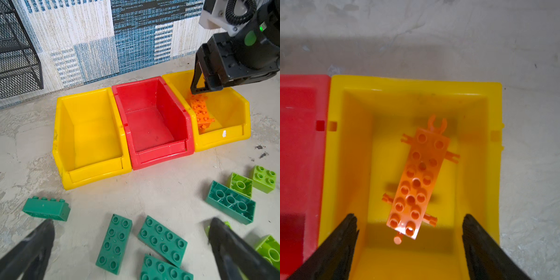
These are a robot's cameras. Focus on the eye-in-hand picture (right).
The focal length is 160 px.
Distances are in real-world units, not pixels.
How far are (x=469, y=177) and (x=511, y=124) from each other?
9.4 centimetres

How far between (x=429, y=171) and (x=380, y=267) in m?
0.10

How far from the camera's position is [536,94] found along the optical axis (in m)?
0.19

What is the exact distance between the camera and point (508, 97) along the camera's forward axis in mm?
190

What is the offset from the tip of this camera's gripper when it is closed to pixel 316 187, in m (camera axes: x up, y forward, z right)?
(0.019, 0.010, -0.064)

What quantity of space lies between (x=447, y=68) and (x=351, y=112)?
127mm

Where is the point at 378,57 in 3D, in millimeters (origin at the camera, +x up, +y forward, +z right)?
(95, 188, -51)

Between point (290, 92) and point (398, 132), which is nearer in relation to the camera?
point (290, 92)

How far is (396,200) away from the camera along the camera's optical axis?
146 millimetres

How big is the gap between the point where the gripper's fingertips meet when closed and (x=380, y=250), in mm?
101

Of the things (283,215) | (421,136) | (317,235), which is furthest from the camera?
(283,215)

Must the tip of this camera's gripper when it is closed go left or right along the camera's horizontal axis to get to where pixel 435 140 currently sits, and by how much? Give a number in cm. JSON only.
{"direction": "right", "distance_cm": 2.2}

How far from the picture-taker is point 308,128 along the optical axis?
180 mm

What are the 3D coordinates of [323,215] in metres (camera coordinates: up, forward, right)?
(-0.048, 0.102, -0.065)

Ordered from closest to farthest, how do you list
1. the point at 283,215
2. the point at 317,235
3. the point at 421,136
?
the point at 317,235, the point at 421,136, the point at 283,215

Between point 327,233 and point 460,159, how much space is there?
129 millimetres

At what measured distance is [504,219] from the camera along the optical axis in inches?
7.28

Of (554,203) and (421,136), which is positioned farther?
(554,203)

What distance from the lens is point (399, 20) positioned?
191 millimetres

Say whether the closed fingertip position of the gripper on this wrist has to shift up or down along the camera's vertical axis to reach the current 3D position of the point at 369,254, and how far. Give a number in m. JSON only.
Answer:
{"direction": "down", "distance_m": 0.060}

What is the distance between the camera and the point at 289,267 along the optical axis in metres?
0.14

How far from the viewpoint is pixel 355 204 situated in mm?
135

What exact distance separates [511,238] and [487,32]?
224 mm

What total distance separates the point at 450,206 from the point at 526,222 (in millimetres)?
86

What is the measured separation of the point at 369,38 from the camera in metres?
0.19

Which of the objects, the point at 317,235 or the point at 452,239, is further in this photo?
the point at 452,239

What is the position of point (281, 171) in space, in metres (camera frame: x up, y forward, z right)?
(-0.035, 0.177, -0.166)
